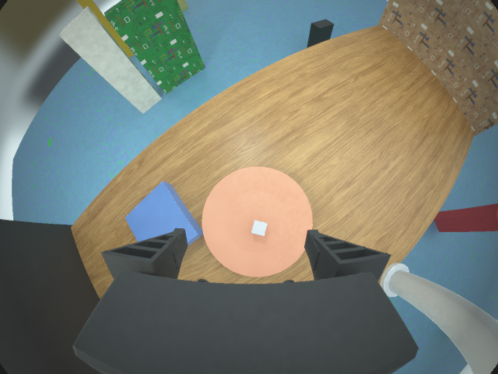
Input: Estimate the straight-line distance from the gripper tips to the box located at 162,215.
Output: 0.334 meters.
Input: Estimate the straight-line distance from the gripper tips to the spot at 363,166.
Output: 0.416 meters.
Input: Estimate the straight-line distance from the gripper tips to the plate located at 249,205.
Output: 0.298 meters.
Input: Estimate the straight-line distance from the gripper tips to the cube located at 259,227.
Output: 0.266 meters.
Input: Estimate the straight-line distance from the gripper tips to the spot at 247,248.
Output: 0.299 meters.
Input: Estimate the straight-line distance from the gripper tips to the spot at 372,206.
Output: 0.405 meters.
